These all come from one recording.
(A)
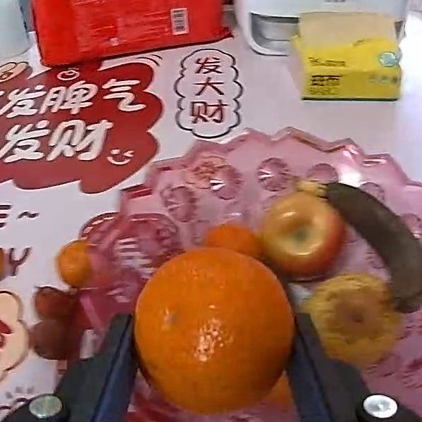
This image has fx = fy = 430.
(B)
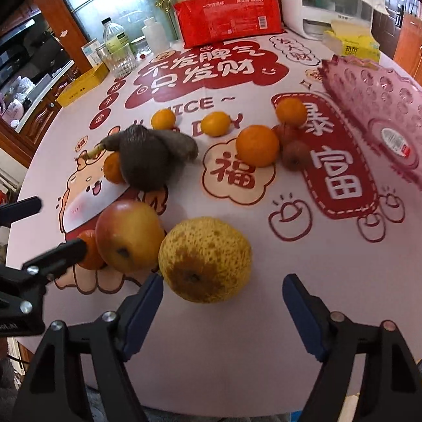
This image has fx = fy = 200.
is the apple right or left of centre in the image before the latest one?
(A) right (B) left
A
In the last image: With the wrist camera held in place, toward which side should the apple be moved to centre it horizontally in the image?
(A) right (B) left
A
